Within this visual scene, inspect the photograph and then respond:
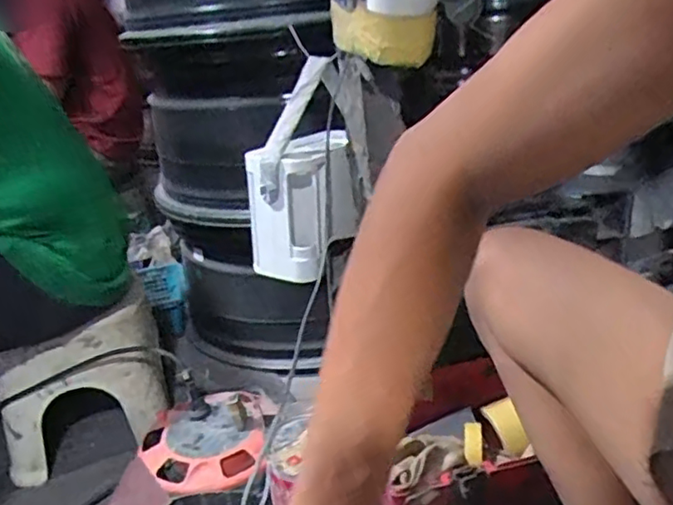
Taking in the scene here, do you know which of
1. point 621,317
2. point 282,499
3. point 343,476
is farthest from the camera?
point 282,499

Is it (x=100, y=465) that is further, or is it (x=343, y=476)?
(x=100, y=465)

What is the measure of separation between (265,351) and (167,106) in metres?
0.450

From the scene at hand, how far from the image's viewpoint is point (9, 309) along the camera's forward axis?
2.433 feet

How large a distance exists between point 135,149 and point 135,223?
0.642ft

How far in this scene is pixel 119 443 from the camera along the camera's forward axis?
0.946 meters

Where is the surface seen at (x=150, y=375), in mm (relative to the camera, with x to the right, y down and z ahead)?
(-270, 178, 916)

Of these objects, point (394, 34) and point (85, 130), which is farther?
point (85, 130)

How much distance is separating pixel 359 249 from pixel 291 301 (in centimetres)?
68.0

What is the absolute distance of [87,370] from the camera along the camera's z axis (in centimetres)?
85.5

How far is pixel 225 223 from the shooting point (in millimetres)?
1001

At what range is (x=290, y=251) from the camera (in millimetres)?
769

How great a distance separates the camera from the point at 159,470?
0.788 metres

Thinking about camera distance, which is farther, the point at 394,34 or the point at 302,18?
the point at 302,18

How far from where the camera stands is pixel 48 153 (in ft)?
3.735

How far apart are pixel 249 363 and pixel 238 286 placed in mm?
147

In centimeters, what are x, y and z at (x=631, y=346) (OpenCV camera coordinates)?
(24.1, 7.7, 51.4)

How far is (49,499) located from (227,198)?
0.492m

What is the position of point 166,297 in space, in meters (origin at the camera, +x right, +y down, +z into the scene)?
(-0.348, 0.093, 1.290)

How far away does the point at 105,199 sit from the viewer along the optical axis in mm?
1453

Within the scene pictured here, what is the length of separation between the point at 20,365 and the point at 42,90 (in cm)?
44.4

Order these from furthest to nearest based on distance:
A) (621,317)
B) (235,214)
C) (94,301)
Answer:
(235,214), (94,301), (621,317)

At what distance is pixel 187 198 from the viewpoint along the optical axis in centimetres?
102.1
